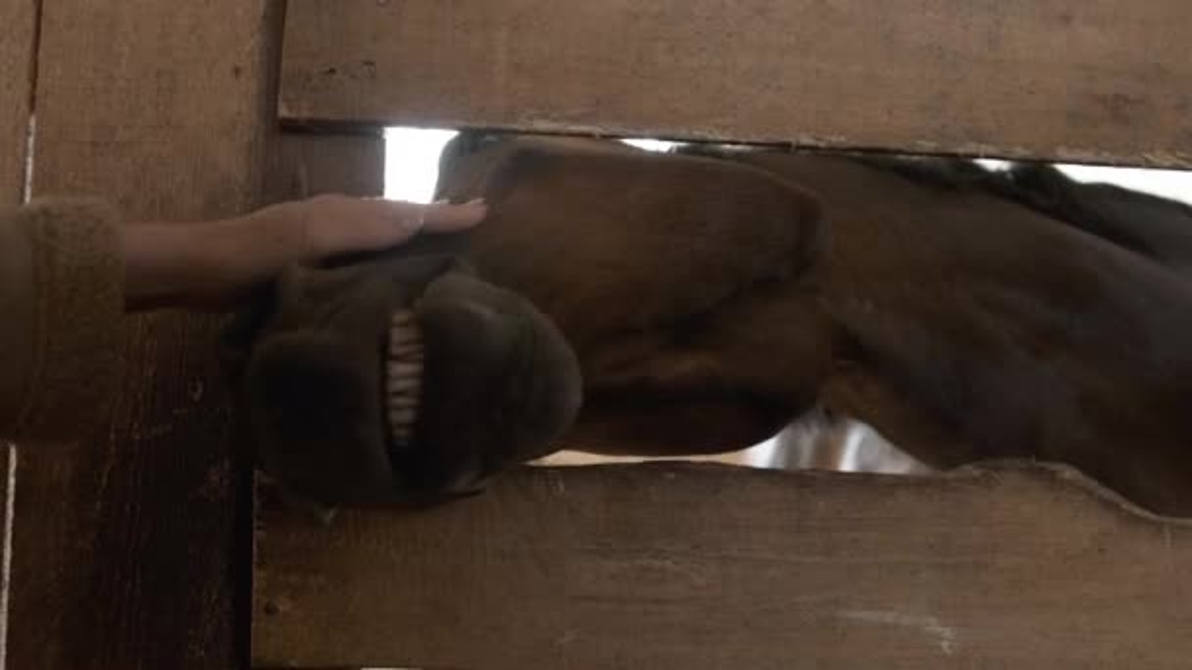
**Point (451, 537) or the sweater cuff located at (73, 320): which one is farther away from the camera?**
point (451, 537)

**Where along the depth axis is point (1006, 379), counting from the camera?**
approx. 190.7 cm

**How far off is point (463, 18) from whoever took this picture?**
approx. 182.3 cm

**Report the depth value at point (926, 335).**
approx. 187.7 cm

